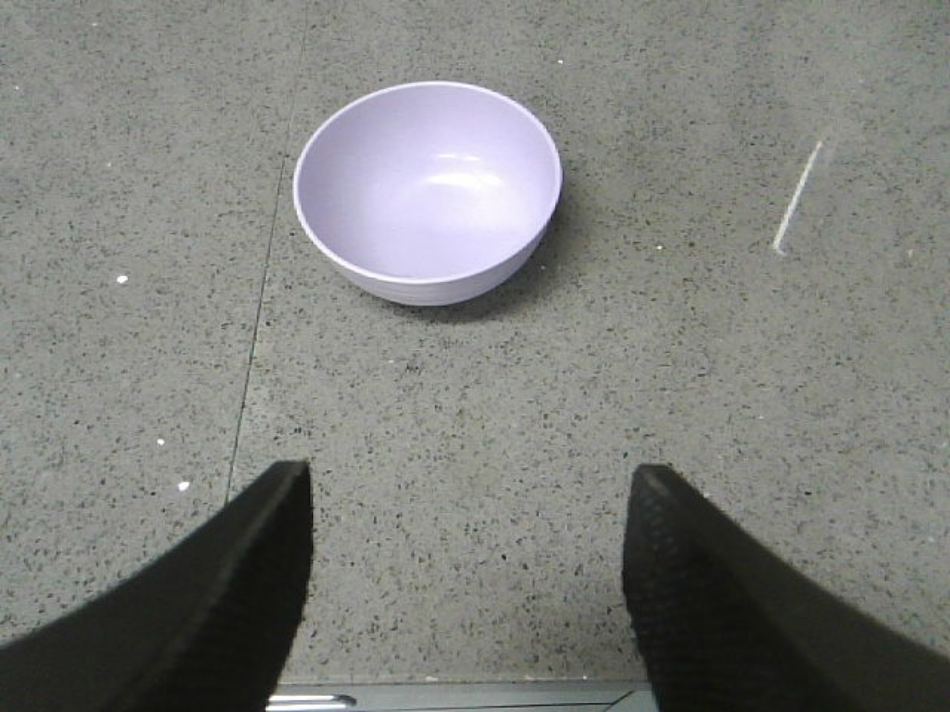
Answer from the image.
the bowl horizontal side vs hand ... Left.
